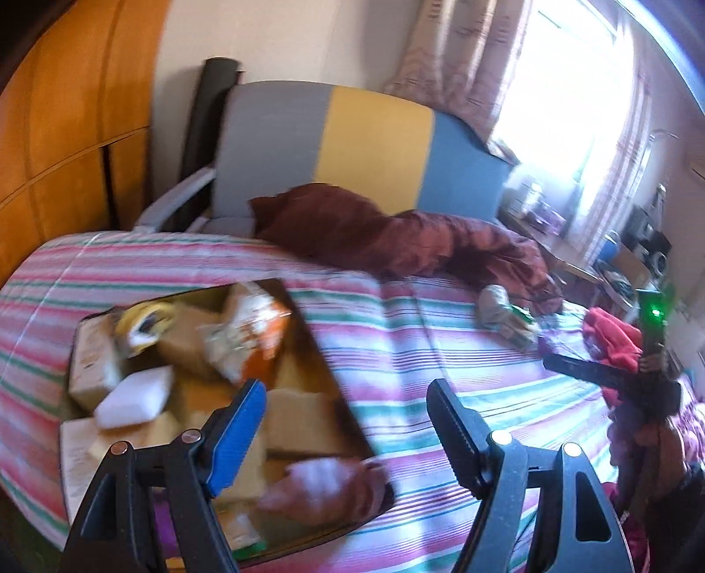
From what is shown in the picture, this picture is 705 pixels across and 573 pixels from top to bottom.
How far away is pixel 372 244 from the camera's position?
38.8 centimetres

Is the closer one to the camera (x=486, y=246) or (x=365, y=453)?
(x=365, y=453)

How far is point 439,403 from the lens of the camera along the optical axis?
10.0cm

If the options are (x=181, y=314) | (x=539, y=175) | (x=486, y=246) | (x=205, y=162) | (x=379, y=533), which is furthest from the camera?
(x=539, y=175)

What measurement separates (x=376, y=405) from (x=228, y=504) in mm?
178

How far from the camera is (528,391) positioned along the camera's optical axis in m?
0.333

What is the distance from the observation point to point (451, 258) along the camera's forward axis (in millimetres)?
489

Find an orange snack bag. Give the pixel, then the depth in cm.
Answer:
(260, 334), 23.4 cm

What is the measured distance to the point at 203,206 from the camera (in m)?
0.915

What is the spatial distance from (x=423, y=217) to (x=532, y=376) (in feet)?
1.056

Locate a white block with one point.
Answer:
[131,396]

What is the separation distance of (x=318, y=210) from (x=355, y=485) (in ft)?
1.299

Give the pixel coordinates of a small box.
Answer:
(87,356)

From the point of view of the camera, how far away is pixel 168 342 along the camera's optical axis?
23.1cm

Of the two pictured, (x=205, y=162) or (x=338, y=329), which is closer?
(x=338, y=329)

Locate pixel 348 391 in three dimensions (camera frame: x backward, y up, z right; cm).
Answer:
(-28.1, -8.8, 0.2)

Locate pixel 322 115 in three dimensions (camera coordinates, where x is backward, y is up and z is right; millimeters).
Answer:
(-749, 652, -80)

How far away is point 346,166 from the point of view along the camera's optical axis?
0.839 metres

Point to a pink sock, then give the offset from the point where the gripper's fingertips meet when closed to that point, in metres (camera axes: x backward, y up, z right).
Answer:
(326,479), offset (-0.038, -0.090, -0.014)

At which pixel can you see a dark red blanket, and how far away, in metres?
(396,238), 0.387 metres

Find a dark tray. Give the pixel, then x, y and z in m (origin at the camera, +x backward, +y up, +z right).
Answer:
(348, 422), at (-0.207, -0.093, 0.002)

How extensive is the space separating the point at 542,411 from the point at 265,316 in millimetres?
401

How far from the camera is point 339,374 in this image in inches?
11.54
